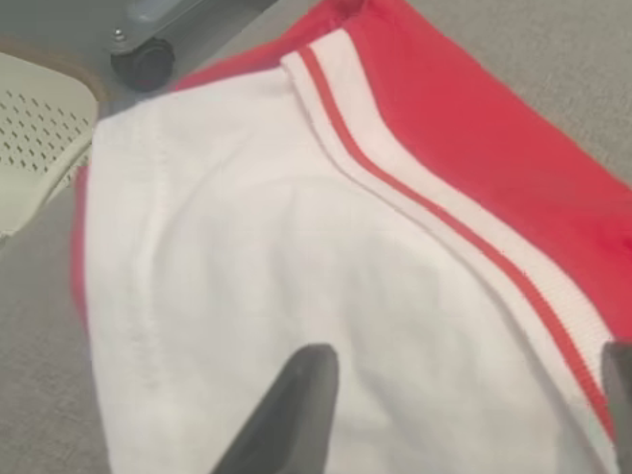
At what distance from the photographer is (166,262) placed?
15.8 cm

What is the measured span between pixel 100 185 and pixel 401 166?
6.9cm

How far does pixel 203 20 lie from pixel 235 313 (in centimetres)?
77.7

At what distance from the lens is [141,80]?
0.83 metres

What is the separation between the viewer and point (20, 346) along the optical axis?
0.701ft

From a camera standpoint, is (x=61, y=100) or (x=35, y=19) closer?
(x=61, y=100)

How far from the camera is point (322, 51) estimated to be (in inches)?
6.60

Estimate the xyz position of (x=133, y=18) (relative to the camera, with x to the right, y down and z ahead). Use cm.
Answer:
(-19.0, -23.5, 81.6)

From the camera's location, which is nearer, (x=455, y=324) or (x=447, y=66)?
(x=455, y=324)

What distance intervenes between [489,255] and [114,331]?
3.39 inches

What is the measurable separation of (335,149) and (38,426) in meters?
0.11

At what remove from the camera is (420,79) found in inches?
6.82

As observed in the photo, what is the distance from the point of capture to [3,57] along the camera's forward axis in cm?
66.3

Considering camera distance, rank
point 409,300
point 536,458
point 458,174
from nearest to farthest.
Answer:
point 536,458 → point 409,300 → point 458,174

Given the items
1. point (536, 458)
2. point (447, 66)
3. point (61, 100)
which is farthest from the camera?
point (61, 100)

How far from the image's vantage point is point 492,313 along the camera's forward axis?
12.2 cm

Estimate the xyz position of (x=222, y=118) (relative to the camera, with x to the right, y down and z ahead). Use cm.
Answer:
(-2.0, -2.7, 16.4)

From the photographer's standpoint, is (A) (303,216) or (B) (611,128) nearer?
(A) (303,216)

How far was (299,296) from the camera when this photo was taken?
14.6cm

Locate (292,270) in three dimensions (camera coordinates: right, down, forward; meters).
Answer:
(-0.005, 0.007, 0.147)

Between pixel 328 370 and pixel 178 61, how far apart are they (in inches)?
31.24

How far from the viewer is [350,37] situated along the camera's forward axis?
0.559 ft

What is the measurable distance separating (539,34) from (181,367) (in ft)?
0.73
